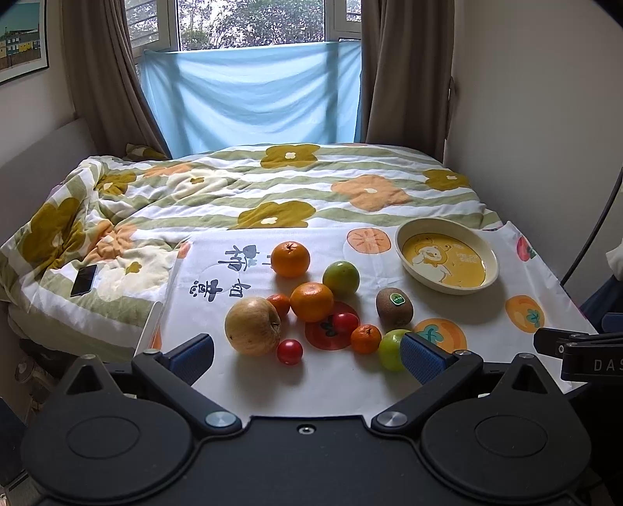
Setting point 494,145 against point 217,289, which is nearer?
point 217,289

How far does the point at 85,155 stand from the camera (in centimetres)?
120.7

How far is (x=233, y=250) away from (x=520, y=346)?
0.515m

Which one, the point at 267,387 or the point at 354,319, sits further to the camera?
the point at 354,319

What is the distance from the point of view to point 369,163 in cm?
122.2

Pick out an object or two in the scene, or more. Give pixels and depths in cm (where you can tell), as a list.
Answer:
- cream bowl (405, 249)
- phone (84, 280): 71.1 cm
- wall (545, 136)
- round green fruit (341, 278): 40.5 cm
- white fruit-print cloth (351, 382): 32.9 cm
- small mandarin (365, 339): 34.5 cm

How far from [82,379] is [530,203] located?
1304mm

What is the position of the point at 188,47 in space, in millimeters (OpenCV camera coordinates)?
(-684, -1294, 1212)

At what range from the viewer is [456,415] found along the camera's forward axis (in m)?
0.058

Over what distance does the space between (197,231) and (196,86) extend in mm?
1100

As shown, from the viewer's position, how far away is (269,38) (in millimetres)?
1250

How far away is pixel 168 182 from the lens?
3.636 ft

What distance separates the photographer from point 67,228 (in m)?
0.777

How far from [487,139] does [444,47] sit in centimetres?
61.0

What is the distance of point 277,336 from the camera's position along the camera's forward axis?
339mm

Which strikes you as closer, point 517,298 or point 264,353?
point 264,353

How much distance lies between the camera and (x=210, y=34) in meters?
1.183

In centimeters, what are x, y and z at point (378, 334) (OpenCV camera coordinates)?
(9.0, 8.0, 35.1)
